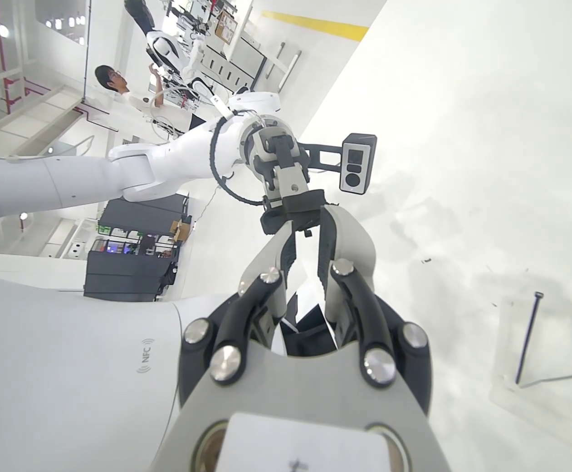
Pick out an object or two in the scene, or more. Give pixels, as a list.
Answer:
- zip tie (528,337)

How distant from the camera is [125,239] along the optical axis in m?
4.161

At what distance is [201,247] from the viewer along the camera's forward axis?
3.725 m

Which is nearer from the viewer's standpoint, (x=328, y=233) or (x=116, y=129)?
(x=328, y=233)

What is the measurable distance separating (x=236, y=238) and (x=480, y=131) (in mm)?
2505

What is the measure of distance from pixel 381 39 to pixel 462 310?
0.536m

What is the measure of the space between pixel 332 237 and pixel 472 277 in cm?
22.8

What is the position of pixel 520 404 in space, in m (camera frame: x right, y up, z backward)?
(0.218, -0.156, -0.179)

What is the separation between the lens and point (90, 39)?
14.587 ft

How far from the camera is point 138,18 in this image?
6.089ft

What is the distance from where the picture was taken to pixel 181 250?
480.0cm

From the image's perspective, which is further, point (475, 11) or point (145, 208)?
point (145, 208)

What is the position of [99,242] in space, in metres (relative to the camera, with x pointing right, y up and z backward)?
(-3.298, -0.076, -3.984)

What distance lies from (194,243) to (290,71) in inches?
130.91

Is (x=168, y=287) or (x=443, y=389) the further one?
(x=168, y=287)

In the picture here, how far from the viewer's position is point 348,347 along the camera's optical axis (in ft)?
0.209

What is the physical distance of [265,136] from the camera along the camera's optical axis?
0.181m

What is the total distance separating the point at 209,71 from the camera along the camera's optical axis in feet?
9.066
